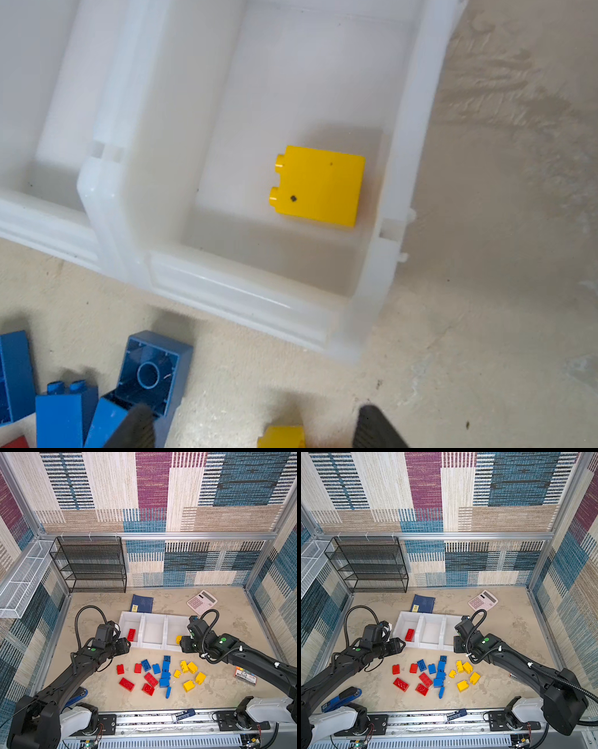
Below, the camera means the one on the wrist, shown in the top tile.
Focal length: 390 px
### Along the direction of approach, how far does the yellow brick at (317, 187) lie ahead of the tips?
Something like 10.9cm.

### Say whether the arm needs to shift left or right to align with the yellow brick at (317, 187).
The answer is right.

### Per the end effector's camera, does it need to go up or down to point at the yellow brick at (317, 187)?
Up, in the camera frame.

